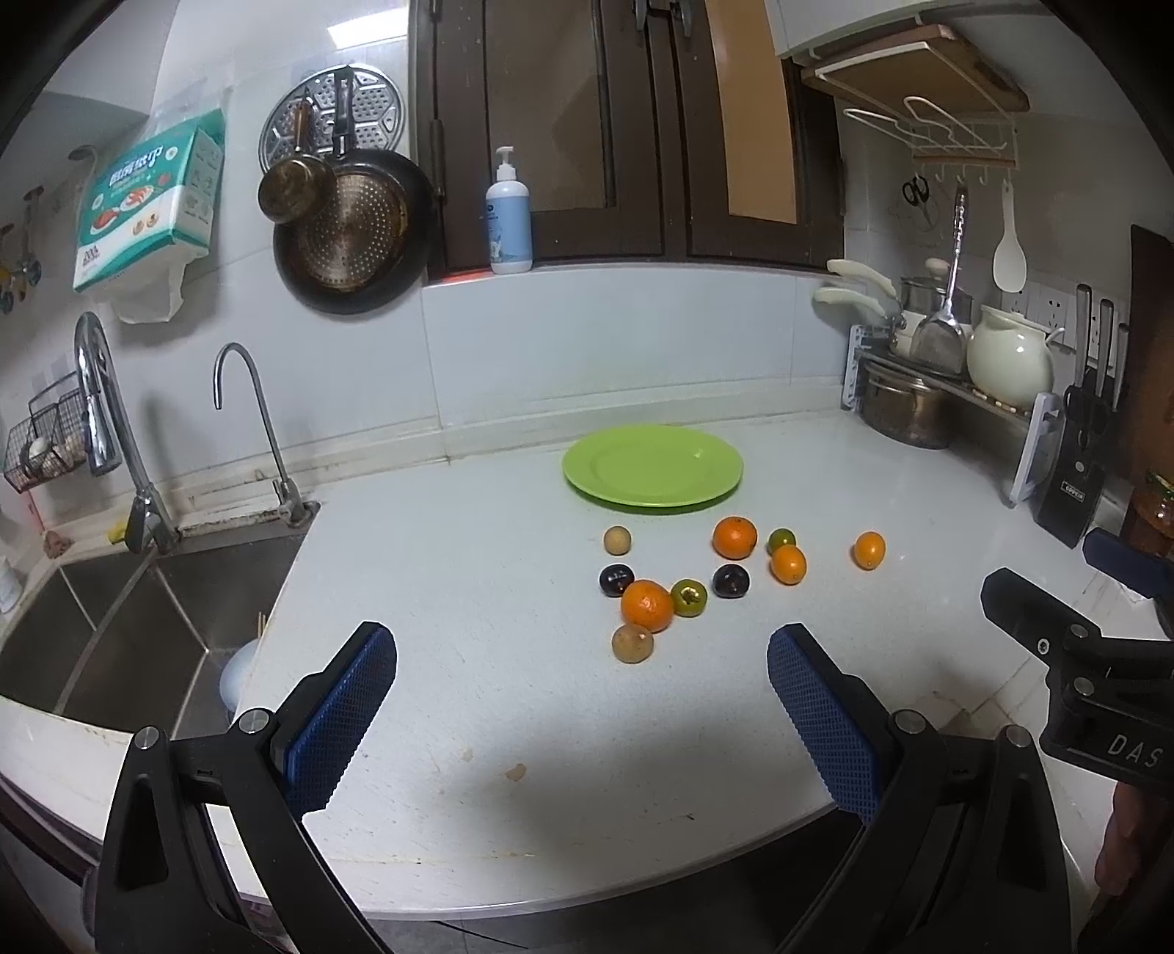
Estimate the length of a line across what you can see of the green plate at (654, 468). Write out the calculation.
Physical span ≈ 21.4 cm
Opposite edges: (561, 469), (743, 469)
Apparent span = 743 − 561 = 182 px
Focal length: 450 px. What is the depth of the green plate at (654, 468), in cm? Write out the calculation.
Distance = focal length × physical span ÷ apparent span = 450 × 21.4 ÷ 182 = 52.9 cm
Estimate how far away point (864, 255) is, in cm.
62.6
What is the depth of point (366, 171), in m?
0.39
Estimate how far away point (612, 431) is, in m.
0.62
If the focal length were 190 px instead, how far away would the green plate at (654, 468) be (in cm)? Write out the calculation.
Distance = focal length × physical span ÷ apparent span = 190 × 21.4 ÷ 182 = 22.3 cm
